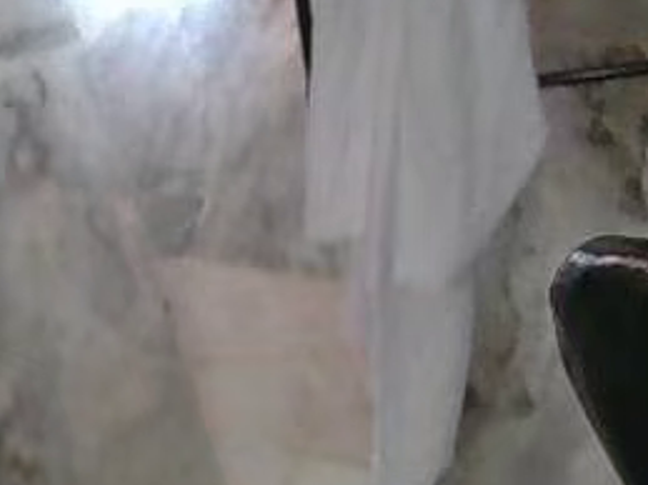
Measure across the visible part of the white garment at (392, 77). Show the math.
True size: about 11.1 cm
Edge pixels: (313, 77), (534, 77)
Apparent size = 534 - 313 = 221 px
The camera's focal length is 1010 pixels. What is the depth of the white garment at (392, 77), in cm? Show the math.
Depth = focal length * true size / apparent size = 1010 * 11.1 / 221 = 50.7 cm
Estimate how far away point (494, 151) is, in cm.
53.1
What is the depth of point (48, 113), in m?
1.380
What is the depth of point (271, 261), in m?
1.114
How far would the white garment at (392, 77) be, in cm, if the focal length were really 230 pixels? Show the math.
Depth = focal length * true size / apparent size = 230 * 11.1 / 221 = 11.6 cm
